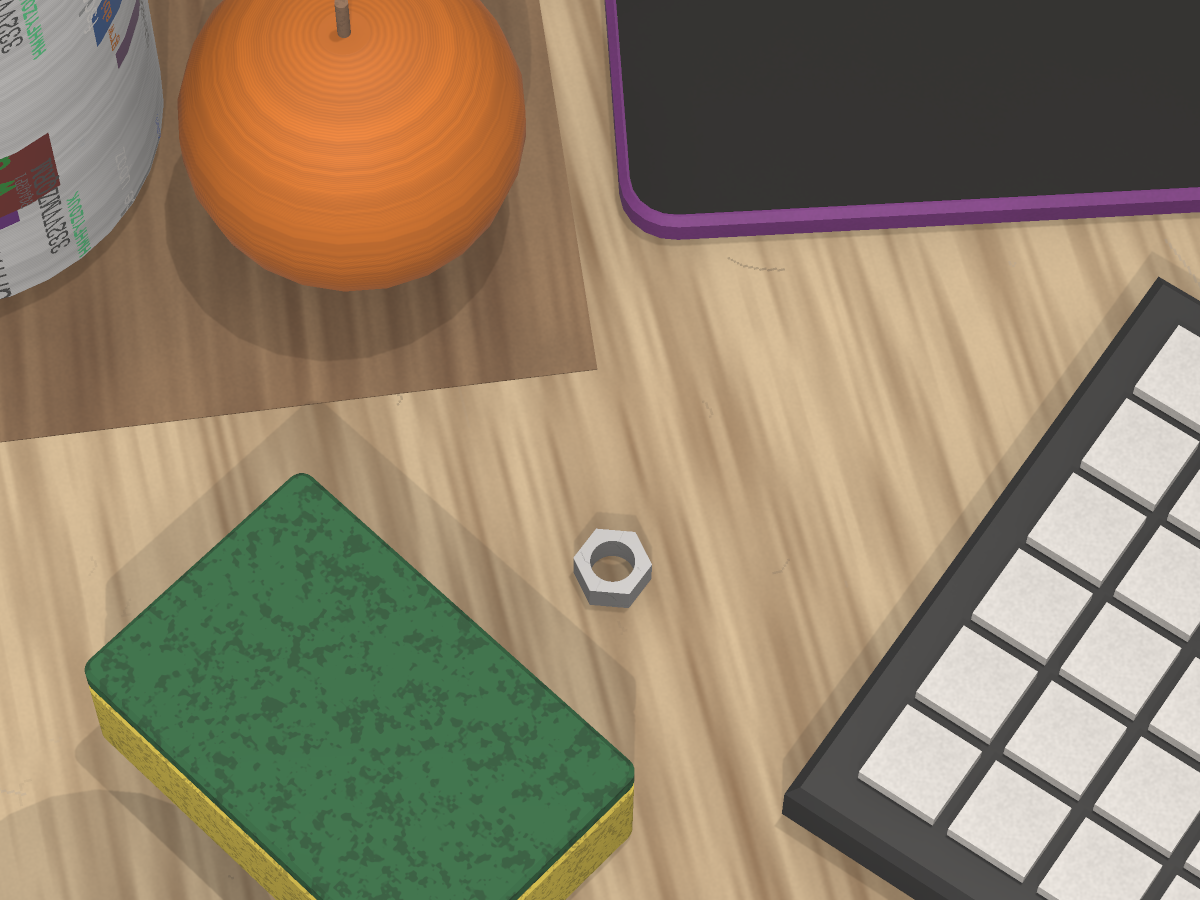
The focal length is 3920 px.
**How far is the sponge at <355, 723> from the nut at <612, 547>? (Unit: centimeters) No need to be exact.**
about 7 centimetres

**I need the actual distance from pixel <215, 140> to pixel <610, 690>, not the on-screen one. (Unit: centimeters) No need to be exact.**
about 13 centimetres

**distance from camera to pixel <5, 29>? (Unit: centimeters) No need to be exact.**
about 68 centimetres

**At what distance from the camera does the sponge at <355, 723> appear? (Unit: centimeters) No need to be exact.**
about 69 centimetres

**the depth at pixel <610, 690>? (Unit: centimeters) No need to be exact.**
about 73 centimetres

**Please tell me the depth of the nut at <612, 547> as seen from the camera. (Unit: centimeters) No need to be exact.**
about 74 centimetres

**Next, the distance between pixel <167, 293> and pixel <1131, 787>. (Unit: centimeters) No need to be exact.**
about 21 centimetres

